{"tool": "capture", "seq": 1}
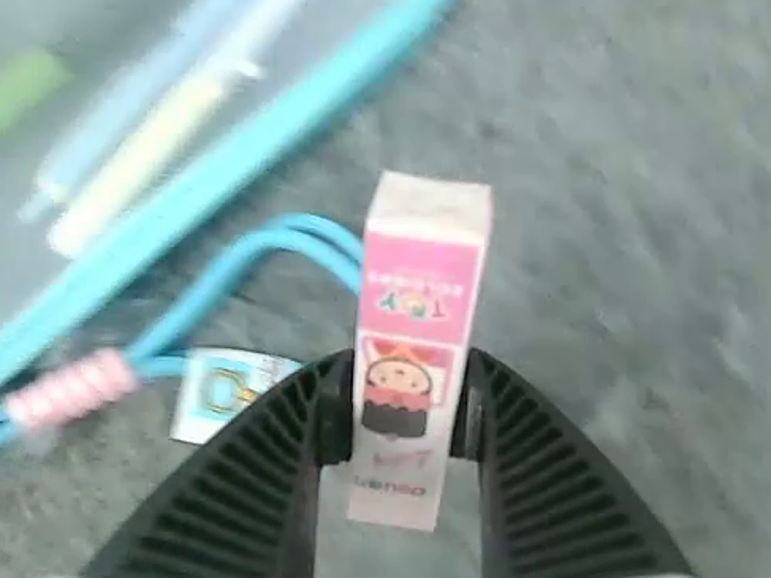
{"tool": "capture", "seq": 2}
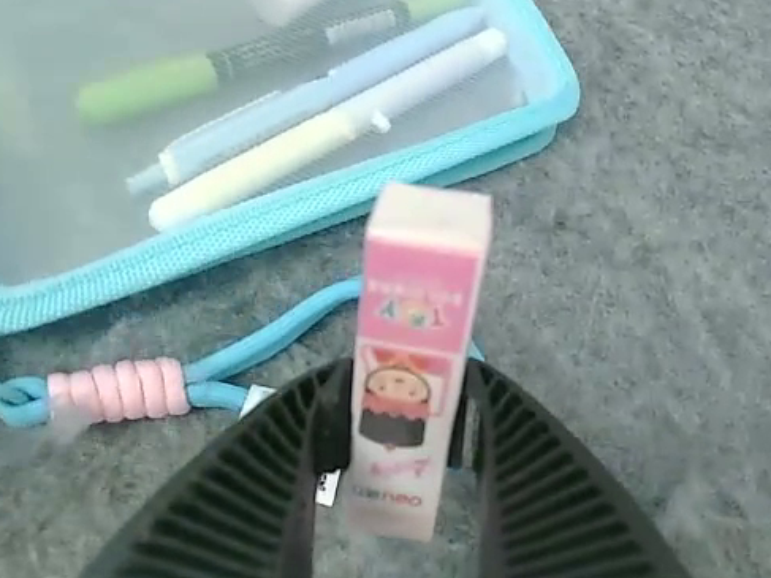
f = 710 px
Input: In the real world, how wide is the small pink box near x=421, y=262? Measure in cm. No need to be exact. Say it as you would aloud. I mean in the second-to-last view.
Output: Two centimetres
